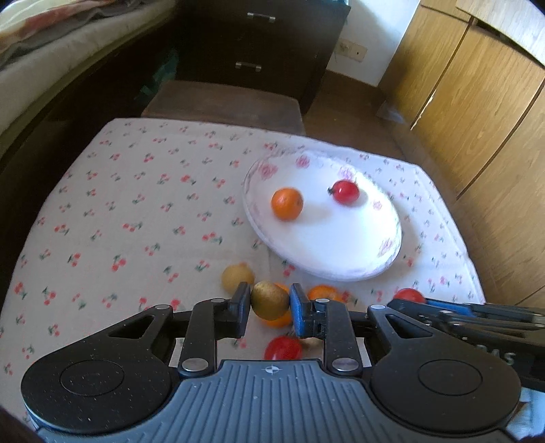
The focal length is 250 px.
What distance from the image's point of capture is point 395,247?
255 mm

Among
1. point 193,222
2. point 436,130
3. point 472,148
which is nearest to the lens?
point 193,222

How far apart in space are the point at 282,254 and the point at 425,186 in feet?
1.17

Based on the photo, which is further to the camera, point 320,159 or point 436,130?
point 436,130

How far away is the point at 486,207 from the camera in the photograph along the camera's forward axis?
1.936 ft

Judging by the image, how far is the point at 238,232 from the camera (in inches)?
10.21

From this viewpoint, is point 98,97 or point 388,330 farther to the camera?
point 98,97

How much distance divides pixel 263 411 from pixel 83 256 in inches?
8.94

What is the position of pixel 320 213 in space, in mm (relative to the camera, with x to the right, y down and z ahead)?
(57, -21, 297)

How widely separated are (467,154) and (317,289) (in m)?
0.84

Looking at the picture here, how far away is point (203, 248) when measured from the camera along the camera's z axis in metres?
0.24

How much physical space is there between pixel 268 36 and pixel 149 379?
0.95m

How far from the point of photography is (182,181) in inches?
11.16

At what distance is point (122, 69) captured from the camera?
385 millimetres

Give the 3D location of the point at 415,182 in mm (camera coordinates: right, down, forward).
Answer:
(263, -90, 411)

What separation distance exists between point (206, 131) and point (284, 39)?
635mm

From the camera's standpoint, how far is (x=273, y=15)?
624 millimetres

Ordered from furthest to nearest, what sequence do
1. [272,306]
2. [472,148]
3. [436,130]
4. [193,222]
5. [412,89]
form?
[412,89], [436,130], [472,148], [193,222], [272,306]

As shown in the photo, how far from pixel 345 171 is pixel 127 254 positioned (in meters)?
0.28

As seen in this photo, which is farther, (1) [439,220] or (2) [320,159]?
(1) [439,220]

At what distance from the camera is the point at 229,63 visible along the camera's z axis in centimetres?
76.7

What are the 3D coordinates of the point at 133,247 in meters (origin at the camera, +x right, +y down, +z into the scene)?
(-0.130, 0.015, 0.215)

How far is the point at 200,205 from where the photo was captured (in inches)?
10.59
